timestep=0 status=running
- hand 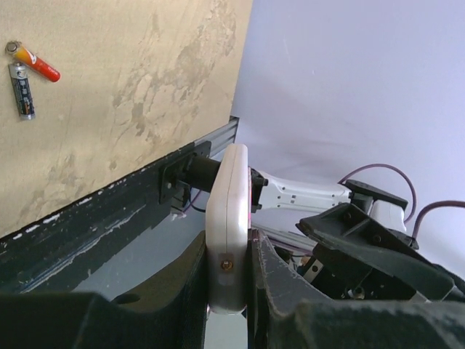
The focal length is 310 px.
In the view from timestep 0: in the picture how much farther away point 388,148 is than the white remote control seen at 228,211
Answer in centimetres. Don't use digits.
sixty-two centimetres
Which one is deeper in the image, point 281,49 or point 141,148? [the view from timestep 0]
point 281,49
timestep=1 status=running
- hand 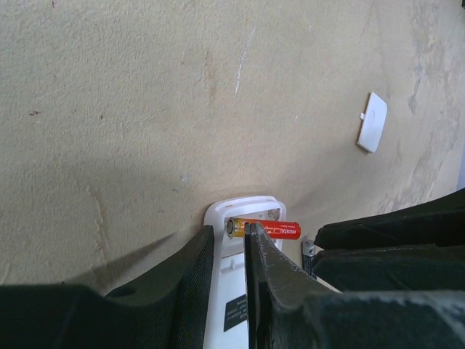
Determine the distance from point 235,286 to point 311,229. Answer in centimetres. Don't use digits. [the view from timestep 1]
ten centimetres
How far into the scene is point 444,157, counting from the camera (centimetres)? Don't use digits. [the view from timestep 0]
seventy centimetres
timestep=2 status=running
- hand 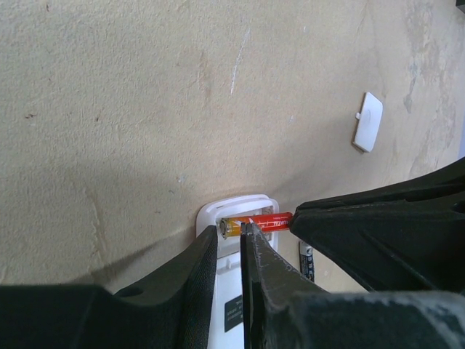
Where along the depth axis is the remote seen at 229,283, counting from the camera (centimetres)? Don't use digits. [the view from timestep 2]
sixteen centimetres
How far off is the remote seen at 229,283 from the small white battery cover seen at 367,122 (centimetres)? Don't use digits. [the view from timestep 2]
twenty centimetres
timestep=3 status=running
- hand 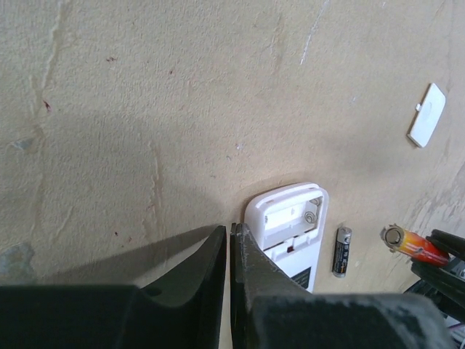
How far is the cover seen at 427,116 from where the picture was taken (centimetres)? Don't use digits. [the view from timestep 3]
twenty-six centimetres
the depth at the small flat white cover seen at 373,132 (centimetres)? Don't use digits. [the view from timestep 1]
twenty-eight centimetres
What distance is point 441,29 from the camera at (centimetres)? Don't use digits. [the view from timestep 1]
thirty-eight centimetres
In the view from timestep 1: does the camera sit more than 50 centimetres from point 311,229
no
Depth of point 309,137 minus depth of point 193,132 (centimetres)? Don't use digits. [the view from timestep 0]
twenty centimetres
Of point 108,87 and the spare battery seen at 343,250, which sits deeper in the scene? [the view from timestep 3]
the spare battery seen at 343,250
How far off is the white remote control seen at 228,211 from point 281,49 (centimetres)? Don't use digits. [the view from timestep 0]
seventy-two centimetres
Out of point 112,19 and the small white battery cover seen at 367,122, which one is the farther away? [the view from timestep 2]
the small white battery cover seen at 367,122
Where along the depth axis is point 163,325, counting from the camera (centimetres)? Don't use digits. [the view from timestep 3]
five centimetres
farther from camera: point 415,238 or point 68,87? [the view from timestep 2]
point 415,238
